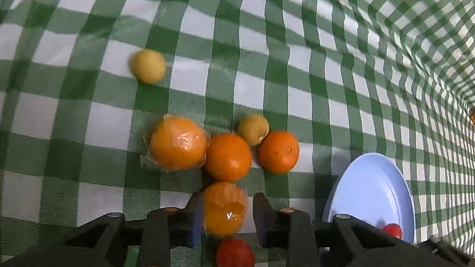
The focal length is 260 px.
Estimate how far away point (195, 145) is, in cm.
17.5
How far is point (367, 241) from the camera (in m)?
0.076
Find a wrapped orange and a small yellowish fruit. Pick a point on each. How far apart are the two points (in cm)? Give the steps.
Wrapped orange: pixel (225, 209), depth ~ 17.2 cm
Small yellowish fruit: pixel (253, 129), depth ~ 21.7 cm
Offset across the image ~ 6.0 cm
Depth offset = 21.7 - 17.2 = 4.5 cm
Distance = sqrt(offset across the image**2 + depth offset**2) = sqrt(6.0**2 + 4.5**2) = 7.5 cm
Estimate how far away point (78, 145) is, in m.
0.159
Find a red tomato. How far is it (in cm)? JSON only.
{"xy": [235, 253], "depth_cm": 17.1}
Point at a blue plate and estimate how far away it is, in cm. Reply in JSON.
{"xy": [376, 182], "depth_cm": 28.7}
